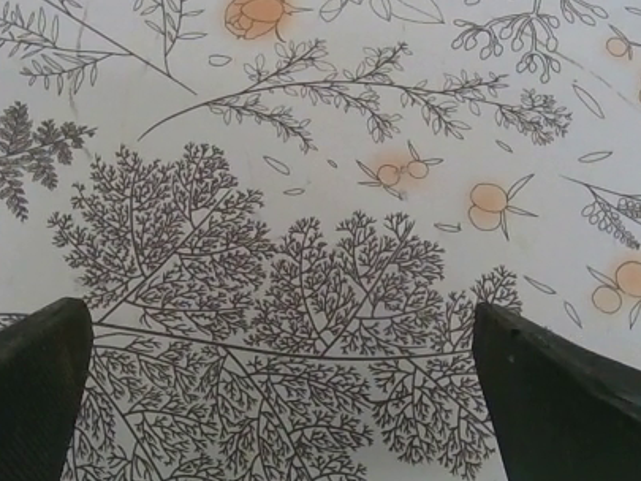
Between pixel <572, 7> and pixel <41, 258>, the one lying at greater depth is pixel <572, 7>.
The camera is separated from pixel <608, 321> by 183 mm.
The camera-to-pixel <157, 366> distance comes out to 166 mm.
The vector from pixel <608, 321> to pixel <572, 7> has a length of 104 mm.
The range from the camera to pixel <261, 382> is 168 mm.
